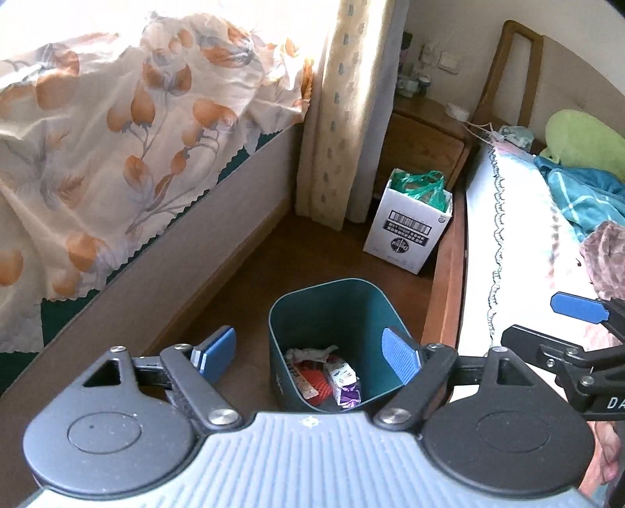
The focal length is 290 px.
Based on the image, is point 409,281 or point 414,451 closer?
point 414,451

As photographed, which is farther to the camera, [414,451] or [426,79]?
[426,79]

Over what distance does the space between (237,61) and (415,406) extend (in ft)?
1.785

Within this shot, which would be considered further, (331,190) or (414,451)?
(331,190)

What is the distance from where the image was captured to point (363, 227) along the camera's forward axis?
1134 mm

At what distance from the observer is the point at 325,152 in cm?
86.6

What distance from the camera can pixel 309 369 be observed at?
0.661 m

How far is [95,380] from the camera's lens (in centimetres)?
6.5

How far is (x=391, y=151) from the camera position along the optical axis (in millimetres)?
942

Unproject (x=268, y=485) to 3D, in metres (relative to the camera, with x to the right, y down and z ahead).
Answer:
(-0.008, 0.038, 0.038)

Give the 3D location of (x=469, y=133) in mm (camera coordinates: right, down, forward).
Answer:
(544, -439, 852)

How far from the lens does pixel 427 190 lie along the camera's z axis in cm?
86.4

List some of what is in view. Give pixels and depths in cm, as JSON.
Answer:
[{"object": "bin", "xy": [336, 313], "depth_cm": 64.9}]

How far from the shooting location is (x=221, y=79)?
386 mm

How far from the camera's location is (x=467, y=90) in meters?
0.956

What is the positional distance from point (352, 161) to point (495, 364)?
86.0 cm

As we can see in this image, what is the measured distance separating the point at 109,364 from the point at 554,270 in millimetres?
543

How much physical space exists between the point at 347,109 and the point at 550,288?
68.0 cm
